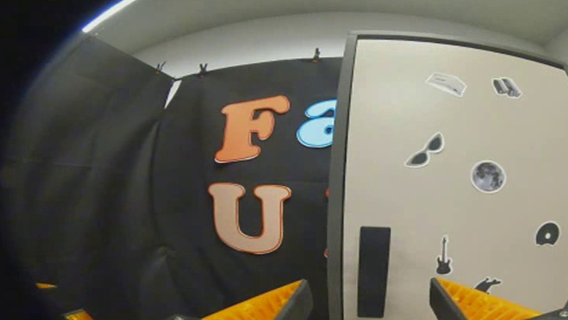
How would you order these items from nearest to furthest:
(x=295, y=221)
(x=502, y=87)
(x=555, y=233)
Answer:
(x=555, y=233) → (x=502, y=87) → (x=295, y=221)

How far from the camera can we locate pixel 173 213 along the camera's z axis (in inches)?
37.08

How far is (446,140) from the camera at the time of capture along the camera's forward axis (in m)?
0.249

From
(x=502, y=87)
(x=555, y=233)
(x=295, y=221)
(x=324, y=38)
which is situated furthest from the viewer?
(x=324, y=38)

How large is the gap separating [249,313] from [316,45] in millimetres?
1399

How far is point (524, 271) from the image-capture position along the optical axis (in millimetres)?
168

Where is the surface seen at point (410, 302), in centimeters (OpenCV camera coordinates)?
(14.0, 19.7, 22.5)

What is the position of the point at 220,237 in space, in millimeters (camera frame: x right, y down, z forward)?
(-262, 318, 896)

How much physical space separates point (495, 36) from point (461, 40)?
5.580 ft

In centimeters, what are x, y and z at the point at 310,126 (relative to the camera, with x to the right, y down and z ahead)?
(8.6, -13.0, 83.3)

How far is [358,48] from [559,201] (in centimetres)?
38.1

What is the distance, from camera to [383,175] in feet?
0.881

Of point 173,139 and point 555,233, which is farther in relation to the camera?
point 173,139

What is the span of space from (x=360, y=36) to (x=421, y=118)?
184 mm

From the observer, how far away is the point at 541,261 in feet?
0.522

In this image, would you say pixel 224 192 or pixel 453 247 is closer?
pixel 453 247

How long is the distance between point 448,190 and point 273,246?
0.697m

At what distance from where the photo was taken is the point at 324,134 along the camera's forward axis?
805 mm

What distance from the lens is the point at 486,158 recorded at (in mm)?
224

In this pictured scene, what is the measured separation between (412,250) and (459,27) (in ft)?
6.007

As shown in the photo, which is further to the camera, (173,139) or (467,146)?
(173,139)

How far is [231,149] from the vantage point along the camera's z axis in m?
0.935

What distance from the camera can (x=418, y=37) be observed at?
11.81 inches
